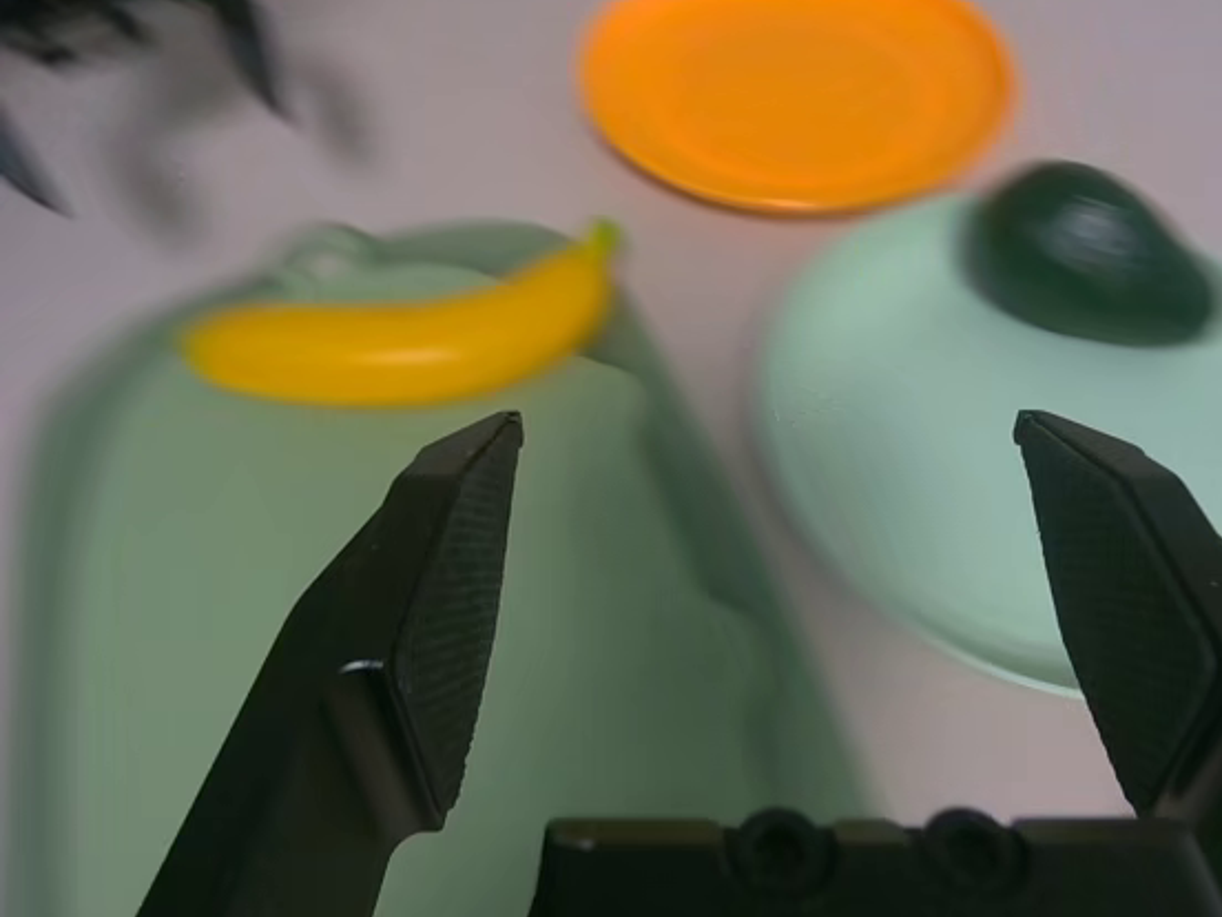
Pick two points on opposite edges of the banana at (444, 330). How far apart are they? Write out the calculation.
Physical size ≈ 14.1 cm
Endpoints: (216, 383), (613, 292)
Size in pixels = sqrt((613 - 216)^2 + (383 - 292)^2) = 407 px
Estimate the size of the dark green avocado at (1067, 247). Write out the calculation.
Physical size ≈ 8.4 cm
Endpoints: (972, 226), (1210, 279)
Size in pixels = sqrt((1210 - 972)^2 + (279 - 226)^2) = 244 px
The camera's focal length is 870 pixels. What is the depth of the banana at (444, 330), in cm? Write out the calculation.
Depth = focal length * physical size / size in pixels = 870 * 14.1 / 407 = 30.1 cm
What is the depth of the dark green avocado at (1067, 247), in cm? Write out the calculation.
Depth = focal length * physical size / size in pixels = 870 * 8.4 / 244 = 30.0 cm
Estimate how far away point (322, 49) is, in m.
0.416
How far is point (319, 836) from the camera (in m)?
0.074
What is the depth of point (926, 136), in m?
0.382
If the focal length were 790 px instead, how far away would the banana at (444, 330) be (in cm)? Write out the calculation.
Depth = focal length * physical size / size in pixels = 790 * 14.1 / 407 = 27.4 cm
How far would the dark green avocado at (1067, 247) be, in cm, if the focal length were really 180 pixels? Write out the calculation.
Depth = focal length * physical size / size in pixels = 180 * 8.4 / 244 = 6.2 cm
